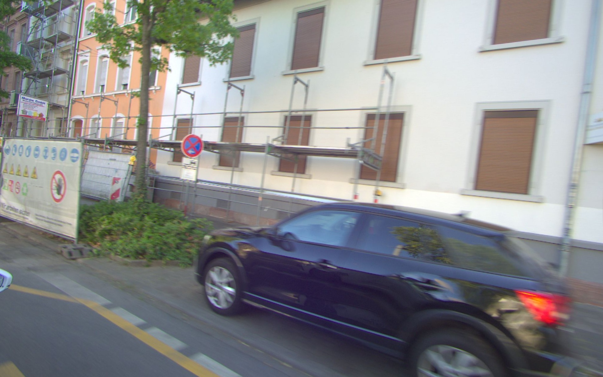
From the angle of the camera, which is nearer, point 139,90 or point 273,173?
point 139,90

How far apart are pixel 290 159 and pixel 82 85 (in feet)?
53.2

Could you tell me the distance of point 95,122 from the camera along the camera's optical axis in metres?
17.3

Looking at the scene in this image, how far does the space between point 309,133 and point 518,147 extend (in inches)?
210

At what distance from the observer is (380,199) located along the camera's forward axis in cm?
827

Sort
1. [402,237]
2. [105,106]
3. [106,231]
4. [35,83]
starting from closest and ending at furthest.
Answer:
[402,237], [106,231], [105,106], [35,83]

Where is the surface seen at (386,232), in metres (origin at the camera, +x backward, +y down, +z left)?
(-2.92, 0.32, -0.79)

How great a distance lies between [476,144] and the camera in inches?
280

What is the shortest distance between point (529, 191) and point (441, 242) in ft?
17.7

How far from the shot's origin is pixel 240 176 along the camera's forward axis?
11.0m

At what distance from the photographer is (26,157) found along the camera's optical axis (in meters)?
6.65

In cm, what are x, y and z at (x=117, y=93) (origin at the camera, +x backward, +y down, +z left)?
(-1556, -499, 928)

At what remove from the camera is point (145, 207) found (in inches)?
266

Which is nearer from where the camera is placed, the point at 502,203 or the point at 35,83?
the point at 502,203

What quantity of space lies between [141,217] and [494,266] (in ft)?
21.4

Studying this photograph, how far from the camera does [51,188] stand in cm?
616

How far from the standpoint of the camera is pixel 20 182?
677 cm

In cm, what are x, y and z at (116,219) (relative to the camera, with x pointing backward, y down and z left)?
(-614, 42, 370)

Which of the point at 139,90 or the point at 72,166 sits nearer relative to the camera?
the point at 72,166

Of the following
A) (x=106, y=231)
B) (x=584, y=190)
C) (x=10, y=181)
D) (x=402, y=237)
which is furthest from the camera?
(x=10, y=181)

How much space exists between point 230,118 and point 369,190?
5967 millimetres

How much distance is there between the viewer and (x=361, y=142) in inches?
278

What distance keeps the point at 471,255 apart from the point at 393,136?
608 cm
